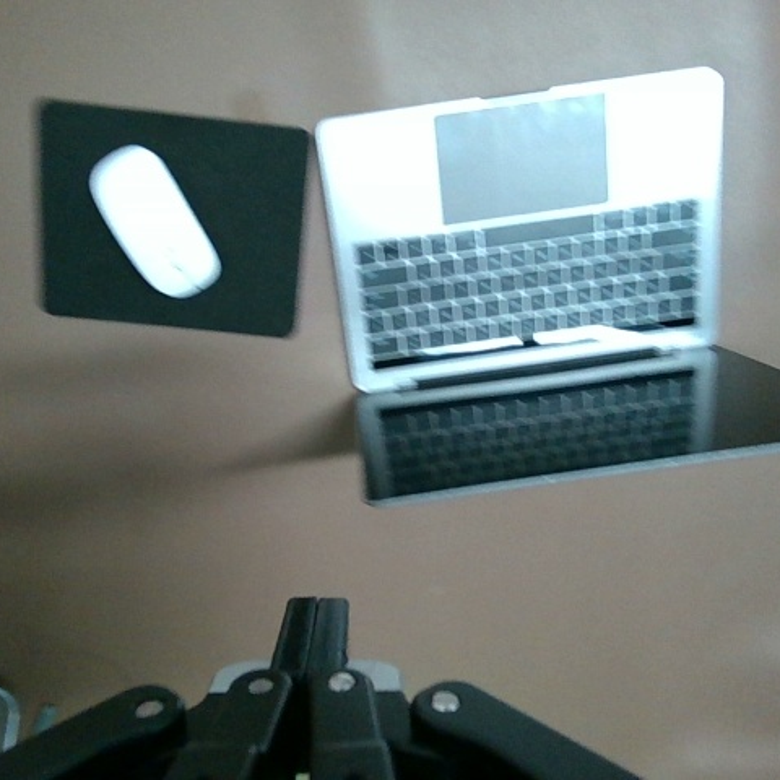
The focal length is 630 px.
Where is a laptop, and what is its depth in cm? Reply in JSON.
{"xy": [524, 239], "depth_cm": 49.6}
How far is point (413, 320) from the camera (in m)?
0.512
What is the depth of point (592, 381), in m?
0.487
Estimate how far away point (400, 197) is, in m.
0.485
